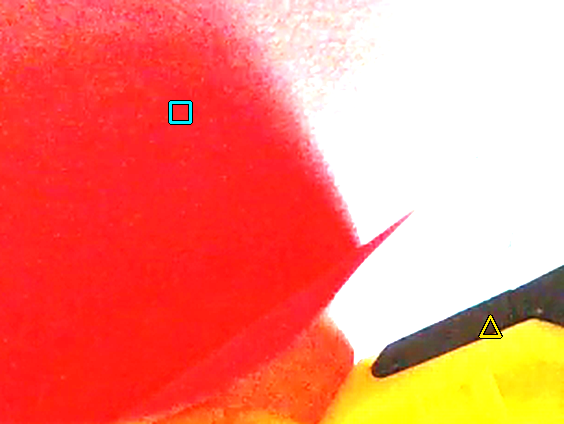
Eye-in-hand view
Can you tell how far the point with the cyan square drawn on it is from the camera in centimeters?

approx. 7.1 cm

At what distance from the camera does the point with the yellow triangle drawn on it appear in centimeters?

approx. 10.9 cm

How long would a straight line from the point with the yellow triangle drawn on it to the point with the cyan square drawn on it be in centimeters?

approx. 6.2 cm

